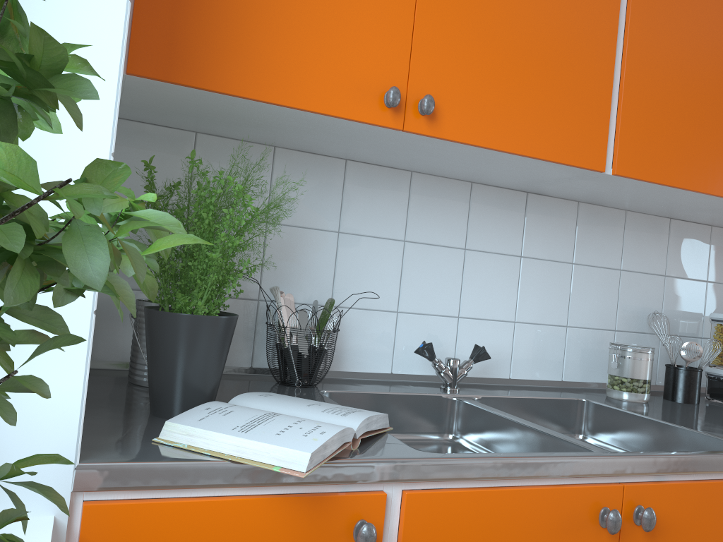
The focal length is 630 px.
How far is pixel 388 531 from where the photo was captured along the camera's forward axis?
2.93 feet

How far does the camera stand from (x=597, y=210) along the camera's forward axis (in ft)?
6.16

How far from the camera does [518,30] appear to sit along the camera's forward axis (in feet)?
4.36

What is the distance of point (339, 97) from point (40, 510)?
83 cm

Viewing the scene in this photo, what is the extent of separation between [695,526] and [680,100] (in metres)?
0.97

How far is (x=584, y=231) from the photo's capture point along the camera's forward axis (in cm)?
186

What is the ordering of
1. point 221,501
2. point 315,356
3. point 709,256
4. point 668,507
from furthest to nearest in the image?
point 709,256 → point 315,356 → point 668,507 → point 221,501

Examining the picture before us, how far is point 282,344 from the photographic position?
53.0 inches

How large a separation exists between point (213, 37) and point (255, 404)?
631 mm

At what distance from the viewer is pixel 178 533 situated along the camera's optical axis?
2.53 ft

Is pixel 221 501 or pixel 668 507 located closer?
pixel 221 501

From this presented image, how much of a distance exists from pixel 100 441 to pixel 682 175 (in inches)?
55.3

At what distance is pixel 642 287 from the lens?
1.95m

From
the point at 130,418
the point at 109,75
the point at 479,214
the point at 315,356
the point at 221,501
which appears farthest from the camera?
the point at 479,214

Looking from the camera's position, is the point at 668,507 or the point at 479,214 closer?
the point at 668,507

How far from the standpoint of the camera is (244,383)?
4.45 feet

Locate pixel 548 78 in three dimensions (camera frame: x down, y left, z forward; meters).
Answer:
(-0.40, -0.45, 1.36)

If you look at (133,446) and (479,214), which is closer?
(133,446)

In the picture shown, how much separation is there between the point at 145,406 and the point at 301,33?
716 mm

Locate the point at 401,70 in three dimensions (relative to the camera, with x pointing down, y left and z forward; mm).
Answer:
(-378, -115, 1226)

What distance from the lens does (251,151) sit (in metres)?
1.48

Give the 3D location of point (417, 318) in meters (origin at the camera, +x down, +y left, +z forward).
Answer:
(0.14, -0.20, 1.65)

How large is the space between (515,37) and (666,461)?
0.88 metres
